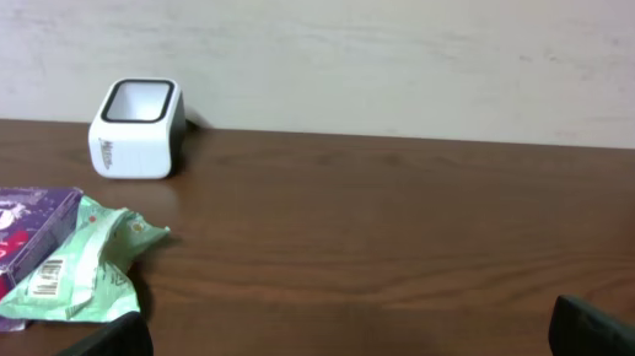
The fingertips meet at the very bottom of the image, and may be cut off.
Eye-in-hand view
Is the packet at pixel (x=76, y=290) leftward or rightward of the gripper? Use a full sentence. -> From the hand's current position, the packet at pixel (x=76, y=290) is to the left.
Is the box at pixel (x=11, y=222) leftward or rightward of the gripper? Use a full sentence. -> From the hand's current position, the box at pixel (x=11, y=222) is to the left.
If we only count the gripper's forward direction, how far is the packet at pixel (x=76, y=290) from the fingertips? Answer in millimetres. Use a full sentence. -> Looking down the gripper's axis, the fingertips are behind the packet at pixel (x=76, y=290) by 144 millimetres.
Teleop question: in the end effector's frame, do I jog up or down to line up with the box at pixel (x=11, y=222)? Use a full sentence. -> In the tool frame, pointing straight at the box at pixel (x=11, y=222) requires the gripper to move down.
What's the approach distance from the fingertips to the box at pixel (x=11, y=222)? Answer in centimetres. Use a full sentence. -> The box at pixel (x=11, y=222) lies ahead of the gripper tips, along the gripper axis, by 18.4 centimetres.
